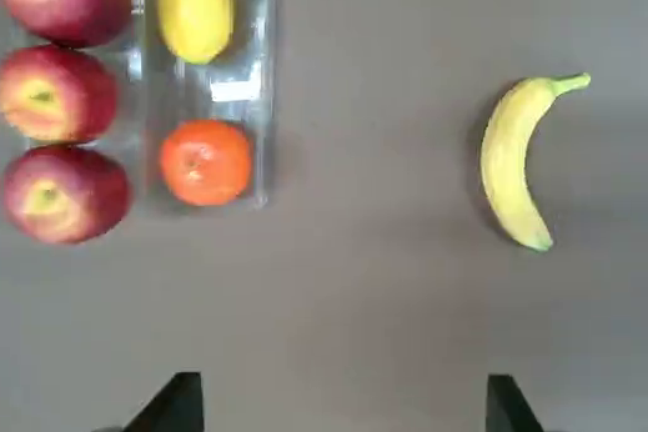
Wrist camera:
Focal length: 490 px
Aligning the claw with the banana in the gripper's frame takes 13.5 cm right and 7.1 cm up.
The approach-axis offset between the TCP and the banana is 30.6 cm.
